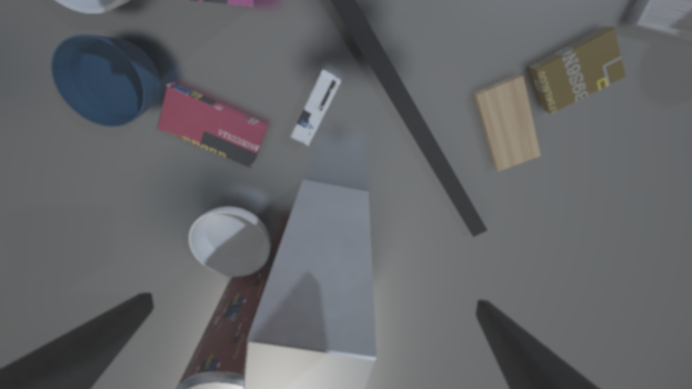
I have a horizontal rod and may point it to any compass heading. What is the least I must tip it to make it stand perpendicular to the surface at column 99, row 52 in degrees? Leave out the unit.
90
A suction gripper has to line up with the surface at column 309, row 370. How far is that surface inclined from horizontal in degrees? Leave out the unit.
0
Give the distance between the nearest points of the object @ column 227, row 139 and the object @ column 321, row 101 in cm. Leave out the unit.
1.9
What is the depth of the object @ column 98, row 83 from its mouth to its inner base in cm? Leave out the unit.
2.1
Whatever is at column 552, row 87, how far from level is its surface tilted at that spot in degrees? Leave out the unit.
0
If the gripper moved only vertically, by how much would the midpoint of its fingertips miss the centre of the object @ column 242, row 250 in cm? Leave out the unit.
13.5
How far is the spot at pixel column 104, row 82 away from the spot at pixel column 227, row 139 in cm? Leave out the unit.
9.1
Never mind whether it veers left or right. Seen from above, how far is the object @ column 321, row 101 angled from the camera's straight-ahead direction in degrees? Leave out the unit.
24
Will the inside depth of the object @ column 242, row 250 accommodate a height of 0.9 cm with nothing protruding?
yes
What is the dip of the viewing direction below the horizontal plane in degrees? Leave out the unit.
62
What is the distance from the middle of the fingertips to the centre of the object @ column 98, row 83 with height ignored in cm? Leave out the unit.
15.9
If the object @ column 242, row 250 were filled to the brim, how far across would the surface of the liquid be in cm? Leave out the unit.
6.2
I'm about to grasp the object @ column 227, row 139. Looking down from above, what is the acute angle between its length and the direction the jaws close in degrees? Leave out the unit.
24
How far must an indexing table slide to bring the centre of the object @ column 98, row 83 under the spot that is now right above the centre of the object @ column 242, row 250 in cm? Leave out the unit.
14.4
